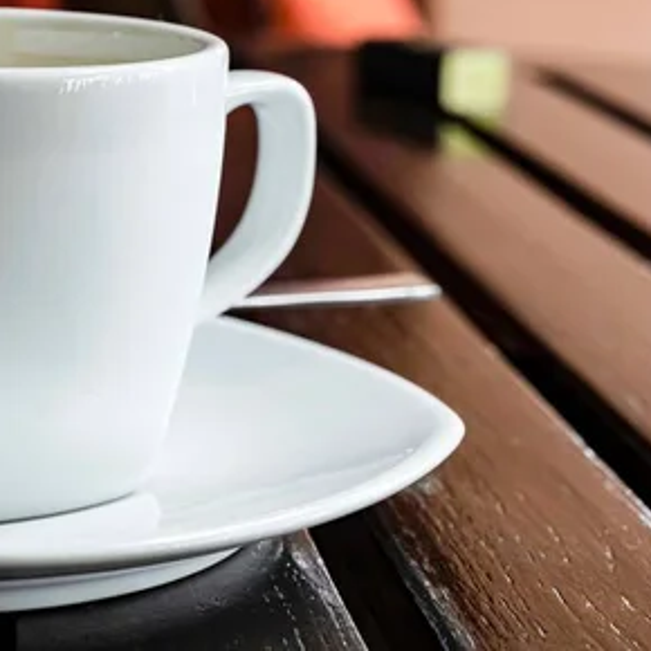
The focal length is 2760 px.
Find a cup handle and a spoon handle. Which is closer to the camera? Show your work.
Cup handle: at (268, 189), depth ≈ 44.5 cm
Spoon handle: at (270, 295), depth ≈ 53.3 cm
Depths: 44.5 < 53.3
Closer: cup handle
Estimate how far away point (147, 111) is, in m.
0.392
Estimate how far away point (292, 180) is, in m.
0.443
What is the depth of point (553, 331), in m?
0.515
